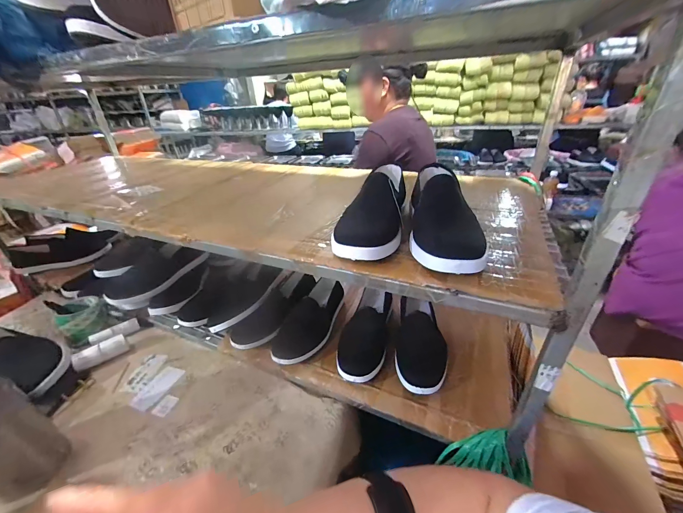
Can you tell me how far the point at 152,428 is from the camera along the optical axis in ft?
1.75

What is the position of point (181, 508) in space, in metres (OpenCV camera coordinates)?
(-0.100, 0.158, 0.182)

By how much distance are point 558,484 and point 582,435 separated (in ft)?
0.41

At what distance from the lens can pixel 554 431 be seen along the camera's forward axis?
712 mm

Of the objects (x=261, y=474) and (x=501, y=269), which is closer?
(x=501, y=269)

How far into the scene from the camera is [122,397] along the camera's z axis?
58.5 cm

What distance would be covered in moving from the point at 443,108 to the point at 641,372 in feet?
5.89

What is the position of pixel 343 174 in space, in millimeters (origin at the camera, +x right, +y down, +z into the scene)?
(5, -226, 807)

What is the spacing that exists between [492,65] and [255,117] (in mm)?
1863

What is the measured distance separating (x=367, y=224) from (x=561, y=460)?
77.8 cm

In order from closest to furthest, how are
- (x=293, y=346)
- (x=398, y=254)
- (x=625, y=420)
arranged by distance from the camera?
(x=398, y=254) → (x=293, y=346) → (x=625, y=420)

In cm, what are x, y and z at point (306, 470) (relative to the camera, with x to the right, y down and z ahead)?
(-5.8, 34.9, 47.6)

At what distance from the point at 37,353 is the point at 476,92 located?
2.40m

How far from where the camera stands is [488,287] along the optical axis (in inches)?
13.10

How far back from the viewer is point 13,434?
412 mm

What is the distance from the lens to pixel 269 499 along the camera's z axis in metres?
0.22

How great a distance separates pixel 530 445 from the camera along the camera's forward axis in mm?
731

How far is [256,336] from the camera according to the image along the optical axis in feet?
2.10

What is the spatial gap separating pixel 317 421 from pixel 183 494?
0.40 m

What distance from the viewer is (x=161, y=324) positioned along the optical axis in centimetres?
76.4

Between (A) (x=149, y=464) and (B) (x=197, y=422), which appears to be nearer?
(A) (x=149, y=464)

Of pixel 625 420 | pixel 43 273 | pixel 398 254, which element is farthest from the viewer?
pixel 43 273

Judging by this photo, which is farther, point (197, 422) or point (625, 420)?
point (625, 420)
